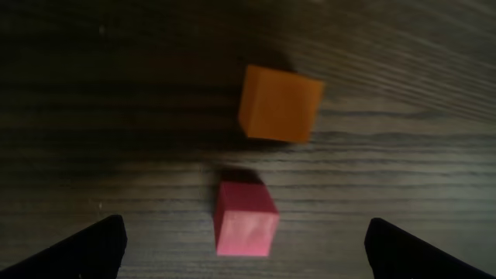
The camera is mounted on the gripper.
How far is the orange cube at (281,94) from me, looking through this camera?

Approximately 3.7 inches

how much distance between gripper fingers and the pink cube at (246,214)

Approximately 0.6 inches

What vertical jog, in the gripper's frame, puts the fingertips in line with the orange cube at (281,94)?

1.9 inches up

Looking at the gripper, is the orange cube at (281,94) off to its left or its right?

Right

